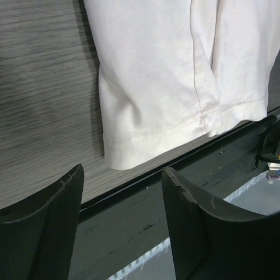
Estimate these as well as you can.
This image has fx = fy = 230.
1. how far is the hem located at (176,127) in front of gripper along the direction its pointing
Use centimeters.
Looks like 5.2 centimeters.
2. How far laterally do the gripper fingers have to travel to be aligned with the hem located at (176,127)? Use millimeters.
That's 44 millimeters right.
